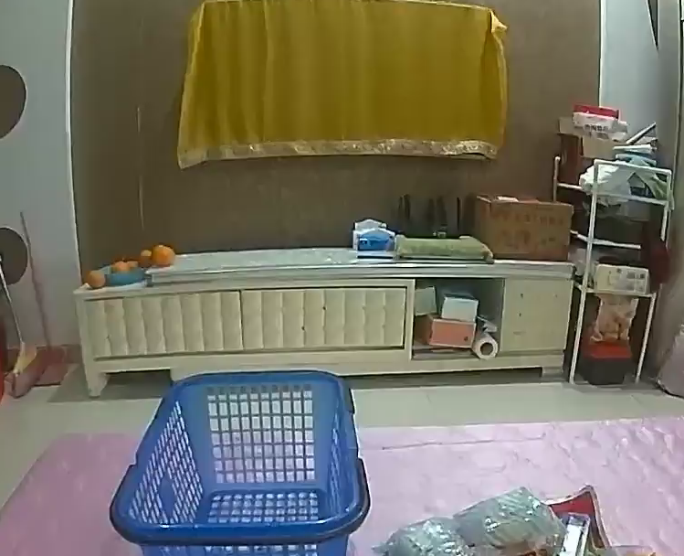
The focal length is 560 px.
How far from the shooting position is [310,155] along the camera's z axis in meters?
2.020

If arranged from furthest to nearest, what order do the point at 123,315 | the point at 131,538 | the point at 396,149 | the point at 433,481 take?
the point at 396,149
the point at 123,315
the point at 433,481
the point at 131,538

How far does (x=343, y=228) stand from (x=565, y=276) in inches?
32.23

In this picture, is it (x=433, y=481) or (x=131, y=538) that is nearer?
(x=131, y=538)

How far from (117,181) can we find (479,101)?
1351mm

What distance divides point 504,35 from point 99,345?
1818 mm

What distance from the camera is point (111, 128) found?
6.377ft

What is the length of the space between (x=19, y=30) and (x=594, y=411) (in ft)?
8.276

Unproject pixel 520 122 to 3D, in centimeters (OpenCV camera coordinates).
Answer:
(66.0, -61.7, 202.6)

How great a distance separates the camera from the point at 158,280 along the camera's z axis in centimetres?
173.9

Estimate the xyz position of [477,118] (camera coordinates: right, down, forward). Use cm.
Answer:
(47.4, -59.5, 195.1)

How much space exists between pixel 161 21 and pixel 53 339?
4.250ft

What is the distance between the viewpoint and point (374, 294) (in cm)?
180.3

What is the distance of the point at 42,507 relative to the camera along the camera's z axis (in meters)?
0.517

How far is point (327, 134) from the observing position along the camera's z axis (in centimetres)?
193.1

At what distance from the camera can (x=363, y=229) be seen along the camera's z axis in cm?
192.6

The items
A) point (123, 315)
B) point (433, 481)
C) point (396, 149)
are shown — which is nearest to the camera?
point (433, 481)

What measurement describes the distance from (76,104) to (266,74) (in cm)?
73.8

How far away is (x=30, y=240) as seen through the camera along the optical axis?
195.5 cm

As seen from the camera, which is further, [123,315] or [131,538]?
[123,315]

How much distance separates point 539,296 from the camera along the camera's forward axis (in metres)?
1.847

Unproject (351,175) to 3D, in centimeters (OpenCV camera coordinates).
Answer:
(3.1, -38.1, 204.6)

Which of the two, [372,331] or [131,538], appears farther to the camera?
[372,331]
